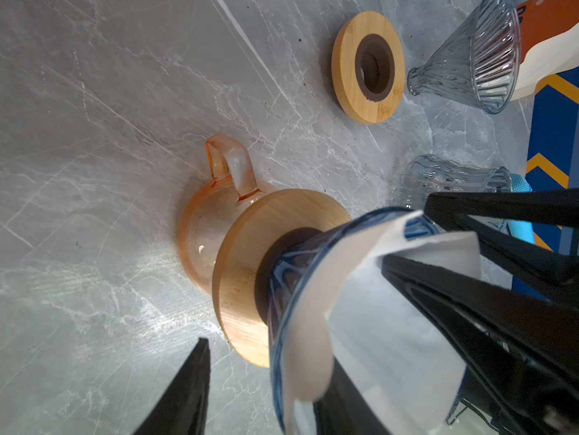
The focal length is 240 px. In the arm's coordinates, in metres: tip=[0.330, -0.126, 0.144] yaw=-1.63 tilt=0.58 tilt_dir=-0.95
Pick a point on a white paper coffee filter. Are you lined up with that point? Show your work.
White paper coffee filter: pixel (392, 301)
Going straight down, the gripper lands at: (228, 312)
Error right in the picture ≈ 0.077 m
Error up in the picture ≈ 0.004 m
Picture right, in the arm's axes = (cos(yaw), sin(yaw)) = (cos(-1.63), sin(-1.63)) = (-0.059, -0.998)
Picture up, in the arm's axes = (-sin(yaw), cos(yaw)) = (0.998, -0.059)
Move = error right × picture right + error up × picture up = 0.077 × (-0.059, -0.998) + 0.004 × (0.998, -0.059) = (-0.001, -0.077) m
Goal = tip + move = (0.330, -0.126) + (-0.001, -0.077) = (0.329, -0.203) m
Length of the move = √((-0.001)² + (-0.077)²) = 0.077 m
Lined up (within 0.02 m)? 0.077 ≥ 0.02, so no
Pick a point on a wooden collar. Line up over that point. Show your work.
Wooden collar: pixel (253, 264)
Going straight down, the gripper lands at: (228, 312)
Error right in the picture ≈ 0.014 m
Error up in the picture ≈ 0.022 m
Picture right, in the arm's axes = (cos(yaw), sin(yaw)) = (cos(-1.63), sin(-1.63)) = (-0.059, -0.998)
Picture up, in the arm's axes = (-sin(yaw), cos(yaw)) = (0.998, -0.059)
Move = error right × picture right + error up × picture up = 0.014 × (-0.059, -0.998) + 0.022 × (0.998, -0.059) = (0.021, -0.015) m
Goal = tip + move = (0.330, -0.126) + (0.021, -0.015) = (0.351, -0.141) m
Length of the move = √(0.021² + (-0.015)²) = 0.026 m
Lined up before moving (within 0.02 m)? 0.026 ≥ 0.02, so no
